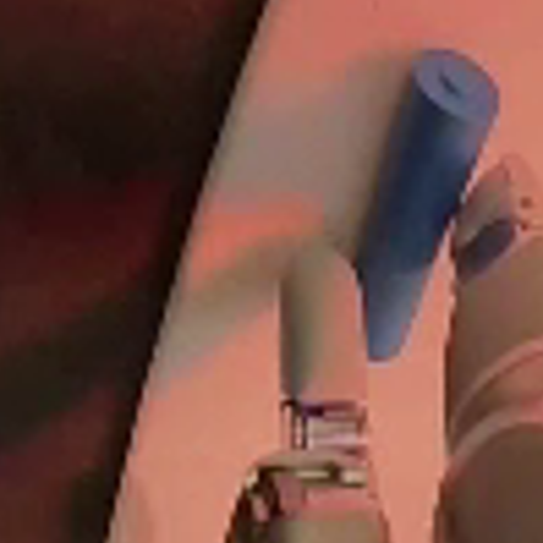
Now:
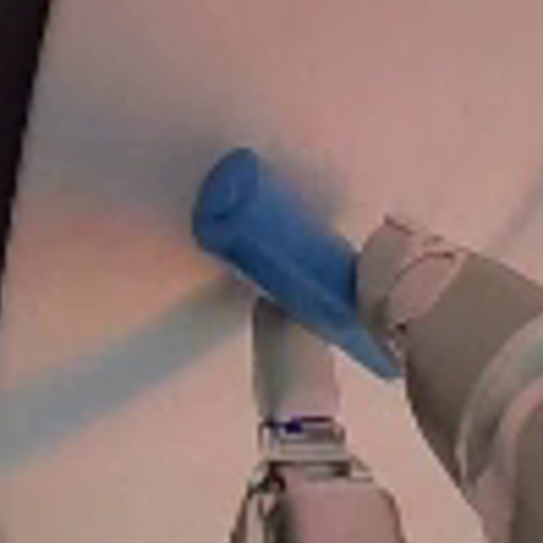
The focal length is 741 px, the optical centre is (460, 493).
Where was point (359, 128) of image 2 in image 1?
[505, 144]
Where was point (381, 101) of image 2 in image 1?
[526, 120]
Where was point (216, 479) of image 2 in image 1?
hidden
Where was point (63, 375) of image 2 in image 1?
[220, 359]
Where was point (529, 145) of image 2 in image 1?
out of view
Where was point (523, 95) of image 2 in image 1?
out of view
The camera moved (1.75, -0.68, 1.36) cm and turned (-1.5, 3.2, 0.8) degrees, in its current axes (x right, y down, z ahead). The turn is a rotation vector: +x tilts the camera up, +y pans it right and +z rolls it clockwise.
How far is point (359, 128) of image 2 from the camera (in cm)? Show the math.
Match in image 1: (505, 144)
Lens distortion: too large to triangulate
Depth by eye ≈ 11.9 cm
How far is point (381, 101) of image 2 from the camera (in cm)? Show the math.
Match in image 1: (526, 120)
Lens distortion: too large to triangulate
Depth by eye ≈ 11.7 cm
